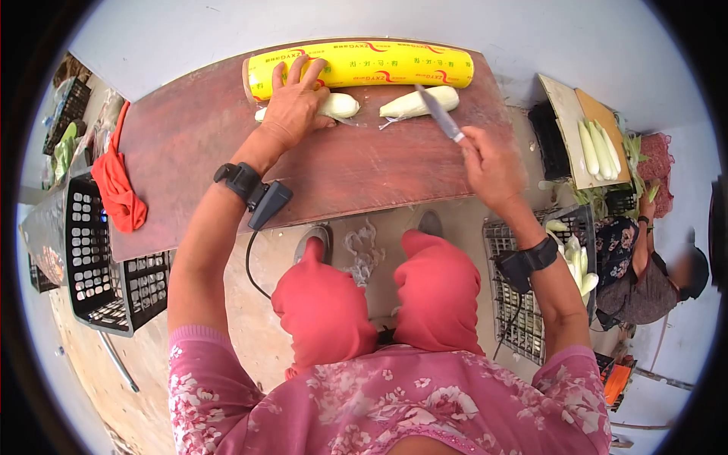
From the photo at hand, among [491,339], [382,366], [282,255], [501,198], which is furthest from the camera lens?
[491,339]

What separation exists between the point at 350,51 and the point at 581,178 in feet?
2.437

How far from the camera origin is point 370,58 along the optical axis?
298 mm

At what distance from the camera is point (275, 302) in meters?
0.280

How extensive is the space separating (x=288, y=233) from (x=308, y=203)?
302mm

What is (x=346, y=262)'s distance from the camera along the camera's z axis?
66.0cm

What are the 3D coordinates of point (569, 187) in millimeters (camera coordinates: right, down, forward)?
(1038, -248, 888)

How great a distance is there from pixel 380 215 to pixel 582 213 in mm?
735

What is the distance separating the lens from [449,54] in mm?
320

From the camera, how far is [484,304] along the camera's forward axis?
76.4 centimetres

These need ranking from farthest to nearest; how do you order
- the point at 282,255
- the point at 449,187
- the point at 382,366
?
the point at 282,255
the point at 449,187
the point at 382,366

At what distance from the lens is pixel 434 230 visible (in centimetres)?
68.3

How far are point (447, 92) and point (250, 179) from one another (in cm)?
36.4

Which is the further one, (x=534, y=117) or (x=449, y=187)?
(x=534, y=117)

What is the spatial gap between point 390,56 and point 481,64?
310 millimetres

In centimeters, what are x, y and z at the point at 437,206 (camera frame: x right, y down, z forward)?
(20.6, -8.8, 71.7)

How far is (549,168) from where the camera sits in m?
0.810

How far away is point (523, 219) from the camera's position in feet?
0.864

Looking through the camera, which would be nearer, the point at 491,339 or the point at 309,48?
the point at 309,48

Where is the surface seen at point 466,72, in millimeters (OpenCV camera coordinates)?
(181, -309, 341)

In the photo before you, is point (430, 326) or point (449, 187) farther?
point (449, 187)

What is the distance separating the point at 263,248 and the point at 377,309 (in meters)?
0.380

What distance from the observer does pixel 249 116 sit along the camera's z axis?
33.5 cm
